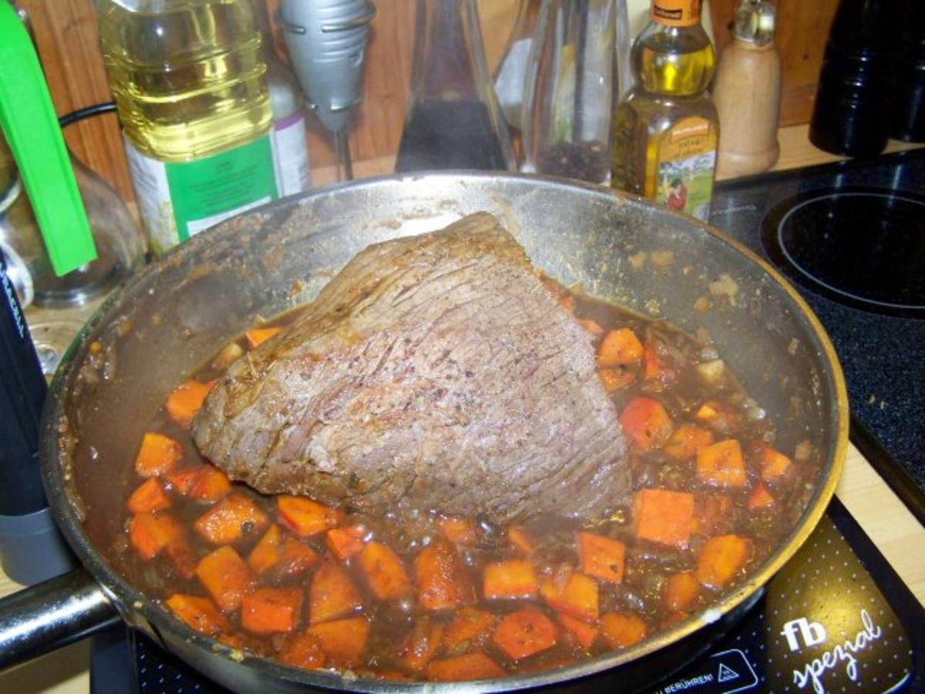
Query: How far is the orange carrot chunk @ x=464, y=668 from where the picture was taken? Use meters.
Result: 0.575 m
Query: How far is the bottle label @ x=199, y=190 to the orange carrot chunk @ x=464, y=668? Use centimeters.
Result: 28.9 cm
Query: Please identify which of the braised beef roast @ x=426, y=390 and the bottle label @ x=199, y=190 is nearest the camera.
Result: the braised beef roast
